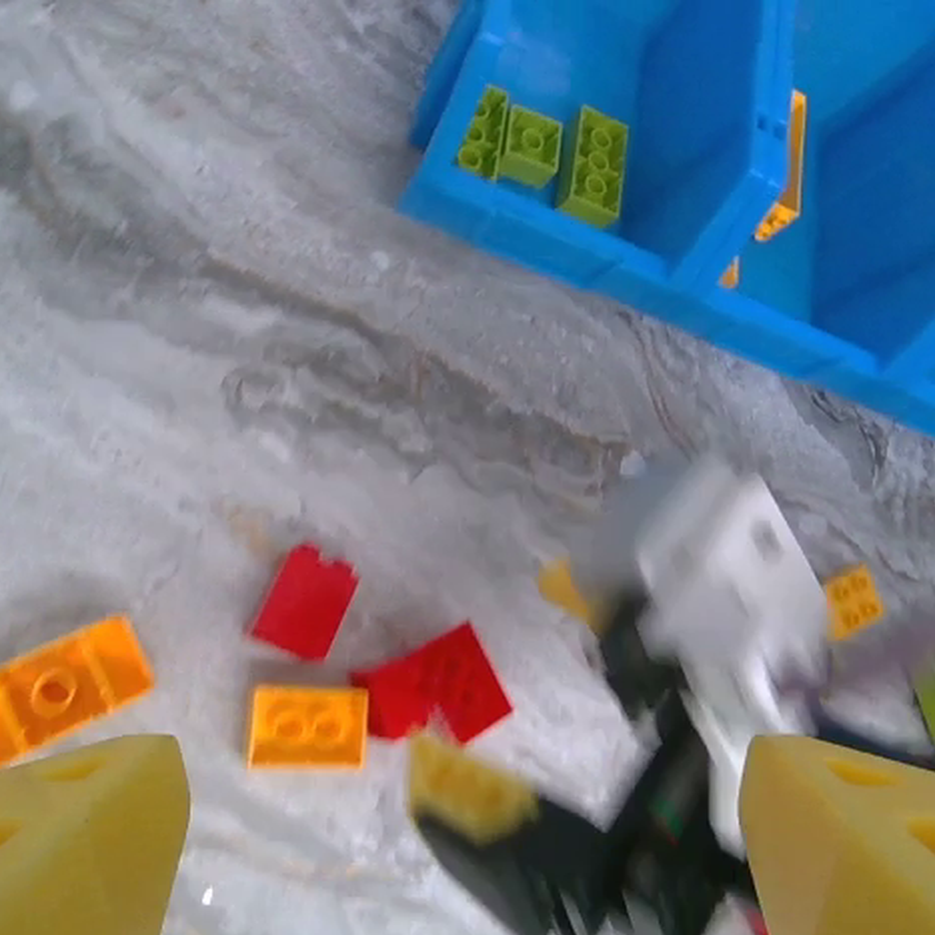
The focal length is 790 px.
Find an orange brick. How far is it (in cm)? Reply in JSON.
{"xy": [31, 701], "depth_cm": 27.1}
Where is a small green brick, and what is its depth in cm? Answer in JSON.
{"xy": [533, 139], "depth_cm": 43.1}
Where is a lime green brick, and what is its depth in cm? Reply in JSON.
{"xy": [591, 189], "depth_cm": 43.5}
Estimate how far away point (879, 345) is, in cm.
46.0
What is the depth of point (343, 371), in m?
0.385
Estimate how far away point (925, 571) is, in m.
0.516
